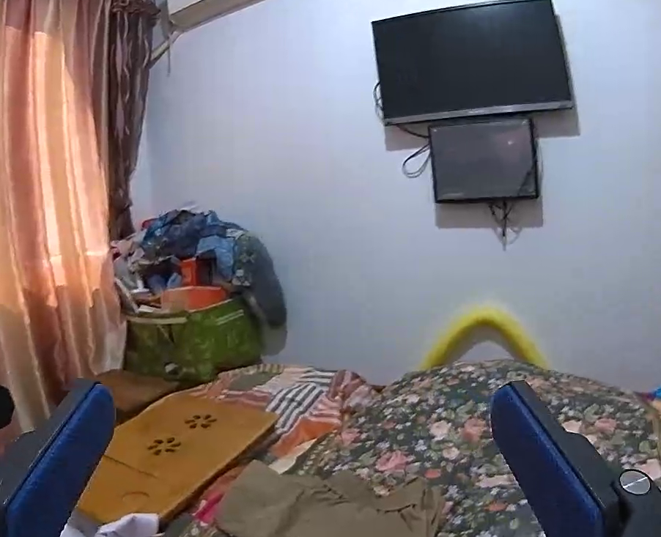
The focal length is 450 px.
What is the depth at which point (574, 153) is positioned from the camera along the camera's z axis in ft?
4.744

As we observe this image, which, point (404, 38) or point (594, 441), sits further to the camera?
point (404, 38)

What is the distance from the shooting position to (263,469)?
67.9 centimetres

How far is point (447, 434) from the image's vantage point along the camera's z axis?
79.6cm

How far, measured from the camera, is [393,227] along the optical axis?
1.789 meters

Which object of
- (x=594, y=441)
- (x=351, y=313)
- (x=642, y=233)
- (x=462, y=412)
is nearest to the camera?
(x=594, y=441)

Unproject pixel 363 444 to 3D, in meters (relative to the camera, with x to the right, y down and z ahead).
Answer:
(0.067, 0.338, 0.827)

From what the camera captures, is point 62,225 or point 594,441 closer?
point 594,441

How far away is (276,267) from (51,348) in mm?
1052

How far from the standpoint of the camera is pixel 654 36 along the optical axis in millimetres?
1214

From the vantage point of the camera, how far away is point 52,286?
1.615m

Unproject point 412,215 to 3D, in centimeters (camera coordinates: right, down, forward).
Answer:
(32.0, -20.5, 174.8)

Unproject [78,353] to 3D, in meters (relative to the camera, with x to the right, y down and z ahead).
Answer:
(-1.047, 0.362, 1.666)

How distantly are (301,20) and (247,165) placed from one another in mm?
727

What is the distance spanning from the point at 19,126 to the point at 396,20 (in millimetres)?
1621

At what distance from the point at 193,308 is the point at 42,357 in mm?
669

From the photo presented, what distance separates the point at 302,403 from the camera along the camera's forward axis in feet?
3.969

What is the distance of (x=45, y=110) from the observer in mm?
1635

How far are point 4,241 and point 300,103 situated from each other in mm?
1370

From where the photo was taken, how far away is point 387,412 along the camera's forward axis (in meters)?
0.909

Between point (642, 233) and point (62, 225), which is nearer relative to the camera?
point (642, 233)

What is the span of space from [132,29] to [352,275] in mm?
1764

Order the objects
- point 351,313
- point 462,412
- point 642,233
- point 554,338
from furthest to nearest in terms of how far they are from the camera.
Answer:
point 351,313 → point 554,338 → point 642,233 → point 462,412
